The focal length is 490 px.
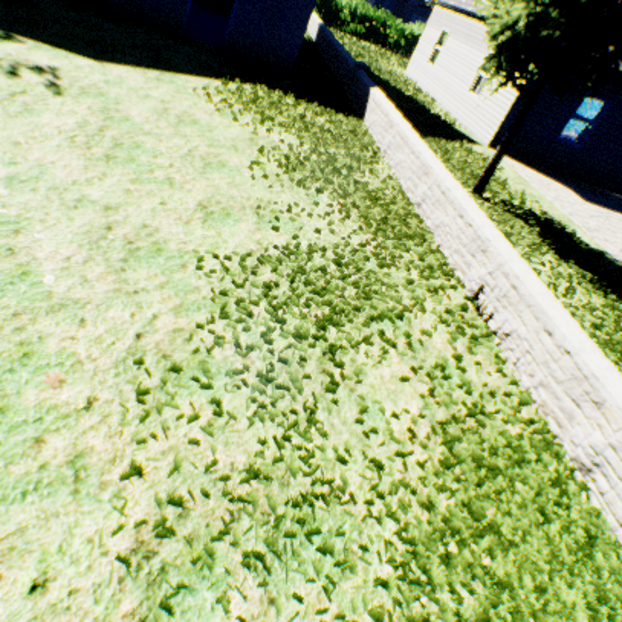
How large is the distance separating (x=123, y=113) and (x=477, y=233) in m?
5.50

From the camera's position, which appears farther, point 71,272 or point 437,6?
point 437,6

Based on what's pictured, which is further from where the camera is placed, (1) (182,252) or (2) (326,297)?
(2) (326,297)

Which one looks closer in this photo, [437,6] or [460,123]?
[460,123]

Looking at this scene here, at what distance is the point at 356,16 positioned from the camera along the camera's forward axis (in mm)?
28679

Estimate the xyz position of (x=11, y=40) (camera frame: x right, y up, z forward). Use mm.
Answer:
(-5127, 4640, 7749)

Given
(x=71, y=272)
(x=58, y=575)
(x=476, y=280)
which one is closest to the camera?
(x=58, y=575)

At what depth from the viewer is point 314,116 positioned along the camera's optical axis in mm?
10700

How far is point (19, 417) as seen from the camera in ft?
9.99

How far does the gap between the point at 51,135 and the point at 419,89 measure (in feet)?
58.0

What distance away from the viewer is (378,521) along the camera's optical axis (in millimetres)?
3450

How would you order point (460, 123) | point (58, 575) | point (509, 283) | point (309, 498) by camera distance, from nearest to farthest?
point (58, 575) → point (309, 498) → point (509, 283) → point (460, 123)

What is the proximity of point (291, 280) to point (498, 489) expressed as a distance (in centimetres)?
268

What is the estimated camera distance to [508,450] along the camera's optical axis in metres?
4.41

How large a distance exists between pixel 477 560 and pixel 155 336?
2794 mm

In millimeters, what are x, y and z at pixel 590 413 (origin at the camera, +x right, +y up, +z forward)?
(2478, -871, 4539)

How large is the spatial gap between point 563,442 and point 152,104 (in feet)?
24.6

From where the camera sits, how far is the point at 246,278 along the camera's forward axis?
4.95 m

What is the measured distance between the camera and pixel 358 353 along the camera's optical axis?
4.74m

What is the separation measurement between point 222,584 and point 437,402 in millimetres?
2508

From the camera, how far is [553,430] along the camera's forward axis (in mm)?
4886

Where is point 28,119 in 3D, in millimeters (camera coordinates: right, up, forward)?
(-3589, 2440, 5873)

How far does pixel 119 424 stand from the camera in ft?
10.7
